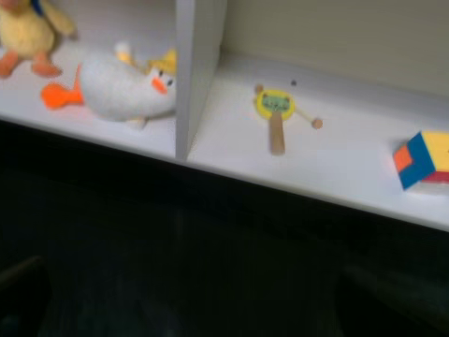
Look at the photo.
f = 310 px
Please report the left/right offset of the colour cube at x=435, y=159 from the gripper. Measure in cm.
Answer: Right by 24.2 centimeters
need to line the fingers up with the white plush bird at x=127, y=93, which way, left or right?
Answer: Left
gripper has to go right for the yellow duck at x=23, y=18?
Answer: No
Does the hand have to go higher or lower in its camera image to point at the yellow duck at x=23, y=18?
Answer: Up
